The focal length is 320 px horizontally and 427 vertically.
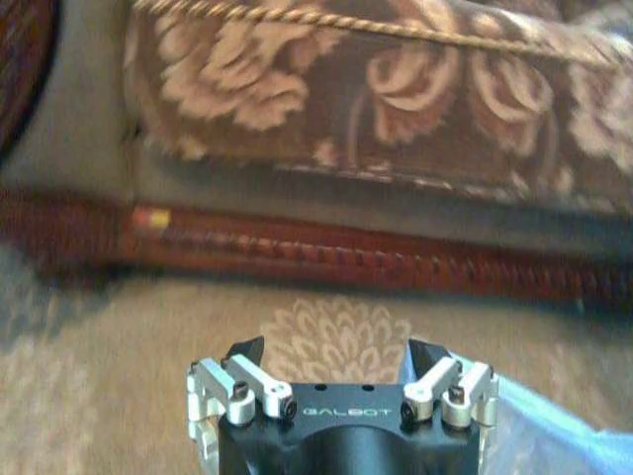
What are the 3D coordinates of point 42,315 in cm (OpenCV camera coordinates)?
(-49.2, 9.8, 56.3)

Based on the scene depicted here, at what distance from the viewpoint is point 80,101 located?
1.575 ft

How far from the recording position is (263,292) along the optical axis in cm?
69.3

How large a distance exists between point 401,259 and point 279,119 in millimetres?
322

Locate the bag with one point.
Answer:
(559, 435)

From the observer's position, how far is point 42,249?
1.744 ft

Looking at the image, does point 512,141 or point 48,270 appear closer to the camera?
point 512,141

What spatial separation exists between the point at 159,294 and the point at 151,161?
0.711 ft

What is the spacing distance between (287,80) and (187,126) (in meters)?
0.145

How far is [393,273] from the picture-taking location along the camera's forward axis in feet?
2.105

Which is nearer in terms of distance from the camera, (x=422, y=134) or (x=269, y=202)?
(x=422, y=134)

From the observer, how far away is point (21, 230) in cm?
52.0

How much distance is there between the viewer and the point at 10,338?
0.521 m

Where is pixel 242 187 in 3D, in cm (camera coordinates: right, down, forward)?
(-13.7, -6.9, 56.2)

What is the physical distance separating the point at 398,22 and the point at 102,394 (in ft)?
1.951

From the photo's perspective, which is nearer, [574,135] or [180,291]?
[574,135]

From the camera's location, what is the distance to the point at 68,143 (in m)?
0.499

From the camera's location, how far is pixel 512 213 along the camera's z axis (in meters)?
0.644
